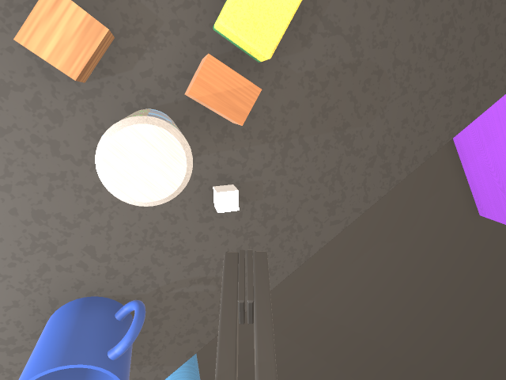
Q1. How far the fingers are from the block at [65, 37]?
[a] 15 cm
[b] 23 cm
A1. b

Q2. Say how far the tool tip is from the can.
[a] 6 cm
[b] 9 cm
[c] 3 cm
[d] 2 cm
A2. b

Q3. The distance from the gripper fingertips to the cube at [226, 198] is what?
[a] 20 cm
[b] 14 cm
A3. a

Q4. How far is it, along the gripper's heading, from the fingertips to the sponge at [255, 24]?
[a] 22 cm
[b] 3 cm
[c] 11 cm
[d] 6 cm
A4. a

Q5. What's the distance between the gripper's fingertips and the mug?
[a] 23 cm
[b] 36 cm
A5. a

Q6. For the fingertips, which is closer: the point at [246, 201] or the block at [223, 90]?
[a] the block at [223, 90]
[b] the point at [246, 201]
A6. a

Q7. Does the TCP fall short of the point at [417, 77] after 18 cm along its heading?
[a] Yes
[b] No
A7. a

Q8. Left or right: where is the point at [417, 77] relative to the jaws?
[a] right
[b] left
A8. a

